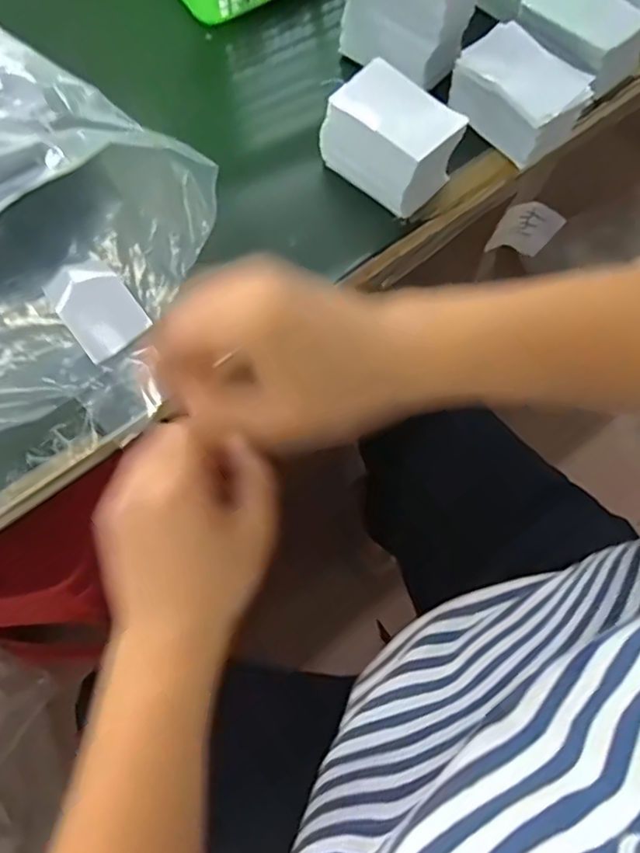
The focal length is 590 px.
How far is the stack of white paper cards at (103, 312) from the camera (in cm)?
42.3
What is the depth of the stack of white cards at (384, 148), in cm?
43.6
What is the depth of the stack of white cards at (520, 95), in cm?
46.0
